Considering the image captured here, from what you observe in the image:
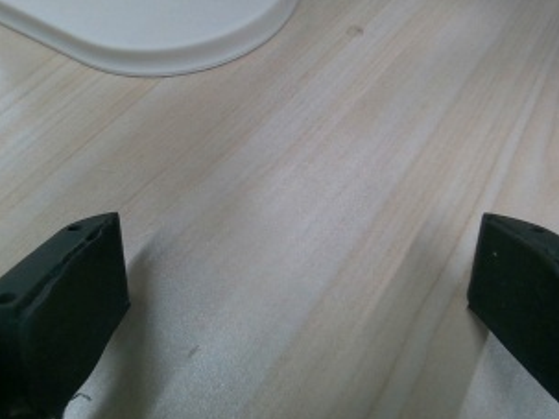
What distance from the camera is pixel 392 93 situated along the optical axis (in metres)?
0.14

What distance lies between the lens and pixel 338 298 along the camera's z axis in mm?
105

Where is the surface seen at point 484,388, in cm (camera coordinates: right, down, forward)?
(4.7, 4.1, 9.5)

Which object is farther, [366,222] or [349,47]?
[349,47]

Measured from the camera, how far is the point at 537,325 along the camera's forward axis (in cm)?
7.5

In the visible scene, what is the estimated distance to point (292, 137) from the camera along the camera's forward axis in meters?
0.13

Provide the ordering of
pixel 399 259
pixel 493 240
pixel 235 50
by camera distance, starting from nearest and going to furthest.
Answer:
pixel 493 240 < pixel 399 259 < pixel 235 50

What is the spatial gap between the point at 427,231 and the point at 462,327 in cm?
2.7

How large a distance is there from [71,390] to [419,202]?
0.323ft

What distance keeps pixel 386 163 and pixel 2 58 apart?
5.51 inches

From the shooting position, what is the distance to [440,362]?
0.10 m

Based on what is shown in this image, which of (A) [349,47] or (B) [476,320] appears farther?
(A) [349,47]

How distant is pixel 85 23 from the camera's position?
5.37 inches

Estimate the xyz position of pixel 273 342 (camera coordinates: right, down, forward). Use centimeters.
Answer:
(-0.1, 3.3, 9.9)

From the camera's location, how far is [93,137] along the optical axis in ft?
0.41

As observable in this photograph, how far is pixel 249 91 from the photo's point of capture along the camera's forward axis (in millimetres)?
137

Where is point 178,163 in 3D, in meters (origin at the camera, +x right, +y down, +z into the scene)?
(-0.032, -0.014, 0.123)

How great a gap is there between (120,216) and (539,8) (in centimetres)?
17.8

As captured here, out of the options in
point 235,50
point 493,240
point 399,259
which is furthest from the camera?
point 235,50

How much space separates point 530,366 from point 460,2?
14.5 cm

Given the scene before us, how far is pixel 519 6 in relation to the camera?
0.17 meters

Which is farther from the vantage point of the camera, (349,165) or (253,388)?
(349,165)

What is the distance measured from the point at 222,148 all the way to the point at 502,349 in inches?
3.65
